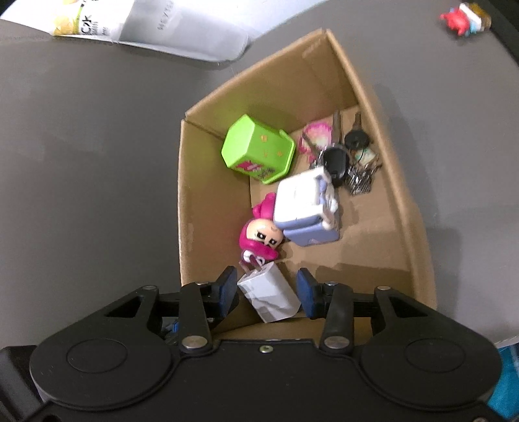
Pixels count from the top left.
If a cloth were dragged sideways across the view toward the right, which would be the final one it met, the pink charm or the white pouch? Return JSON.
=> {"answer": "the pink charm"}
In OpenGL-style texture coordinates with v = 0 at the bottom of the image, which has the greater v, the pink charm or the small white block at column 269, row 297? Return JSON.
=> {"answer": "the pink charm"}
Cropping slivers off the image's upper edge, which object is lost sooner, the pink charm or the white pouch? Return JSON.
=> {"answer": "the white pouch"}
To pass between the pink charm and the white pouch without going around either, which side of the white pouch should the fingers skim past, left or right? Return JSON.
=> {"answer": "right"}
